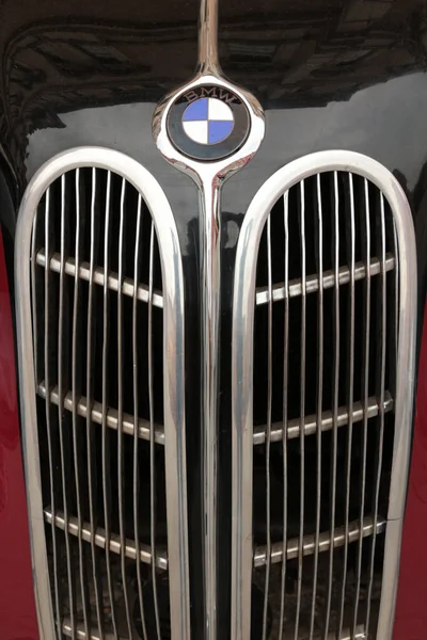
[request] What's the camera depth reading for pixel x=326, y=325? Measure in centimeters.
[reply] The depth is 103.5 centimetres.
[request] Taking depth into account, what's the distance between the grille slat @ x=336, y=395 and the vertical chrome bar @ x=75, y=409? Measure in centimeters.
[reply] About 23.7 centimetres apart.
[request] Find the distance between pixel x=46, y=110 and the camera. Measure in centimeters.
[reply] 103.4 centimetres, roughly.
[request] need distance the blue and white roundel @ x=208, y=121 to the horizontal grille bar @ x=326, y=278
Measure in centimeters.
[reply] 17.0 centimetres
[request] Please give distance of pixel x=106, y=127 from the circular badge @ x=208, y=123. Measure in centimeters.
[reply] Around 9.2 centimetres.
